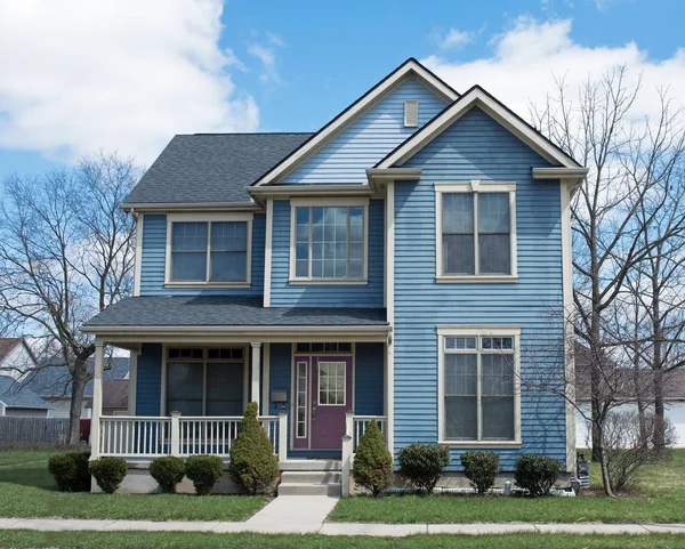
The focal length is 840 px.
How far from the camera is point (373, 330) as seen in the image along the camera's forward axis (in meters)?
17.1

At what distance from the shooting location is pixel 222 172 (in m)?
21.5

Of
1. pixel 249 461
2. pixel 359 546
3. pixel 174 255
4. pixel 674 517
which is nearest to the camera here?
pixel 359 546

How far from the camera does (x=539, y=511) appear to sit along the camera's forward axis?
13.7 m

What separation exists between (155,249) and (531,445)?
32.2 ft

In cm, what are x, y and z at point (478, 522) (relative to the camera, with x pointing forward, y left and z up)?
(1288, -208, -378)

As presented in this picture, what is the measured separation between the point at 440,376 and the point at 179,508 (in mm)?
5884

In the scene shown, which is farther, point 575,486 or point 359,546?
point 575,486

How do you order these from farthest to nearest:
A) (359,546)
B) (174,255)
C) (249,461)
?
1. (174,255)
2. (249,461)
3. (359,546)

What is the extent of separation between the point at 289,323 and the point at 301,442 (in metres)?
2.94

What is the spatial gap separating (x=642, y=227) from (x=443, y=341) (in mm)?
12849

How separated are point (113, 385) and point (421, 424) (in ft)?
136

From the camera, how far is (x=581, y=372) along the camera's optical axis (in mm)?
16891

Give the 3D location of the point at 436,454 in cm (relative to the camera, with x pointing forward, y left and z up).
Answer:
(1617, -181, -346)

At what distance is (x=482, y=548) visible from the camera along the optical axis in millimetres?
10641

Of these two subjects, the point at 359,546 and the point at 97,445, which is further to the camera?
the point at 97,445

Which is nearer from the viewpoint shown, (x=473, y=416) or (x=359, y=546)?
(x=359, y=546)

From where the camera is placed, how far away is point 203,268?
20.2m

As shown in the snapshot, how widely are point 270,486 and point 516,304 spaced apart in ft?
20.2

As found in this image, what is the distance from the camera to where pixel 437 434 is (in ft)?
55.5

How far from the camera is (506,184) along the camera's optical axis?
1759cm

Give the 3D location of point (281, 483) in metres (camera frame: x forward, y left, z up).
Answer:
(16.70, 1.21, -4.14)

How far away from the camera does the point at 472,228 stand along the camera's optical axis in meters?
17.5
